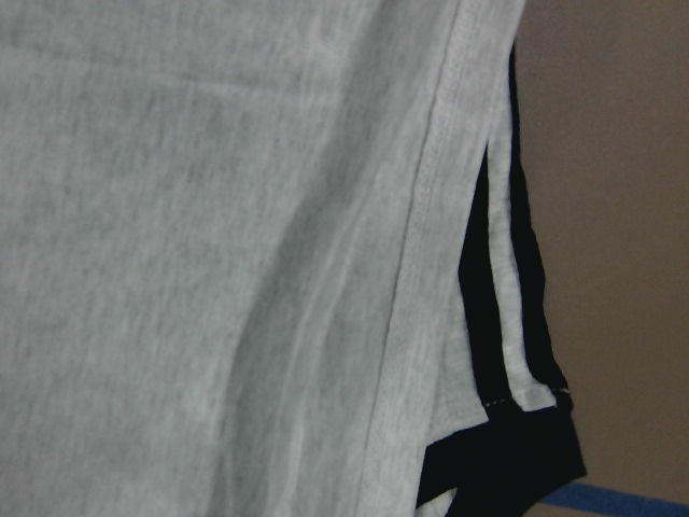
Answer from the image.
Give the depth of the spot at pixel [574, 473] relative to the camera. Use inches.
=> Maybe 7.0 inches.
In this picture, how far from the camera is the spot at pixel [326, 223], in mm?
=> Around 155 millimetres.
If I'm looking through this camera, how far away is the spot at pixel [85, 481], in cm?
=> Roughly 14.2 centimetres.
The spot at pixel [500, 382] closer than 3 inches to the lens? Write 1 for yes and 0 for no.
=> 0
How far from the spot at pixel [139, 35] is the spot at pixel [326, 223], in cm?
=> My estimate is 7.4 centimetres.
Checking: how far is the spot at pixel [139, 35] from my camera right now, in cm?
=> Maybe 13.7 centimetres.
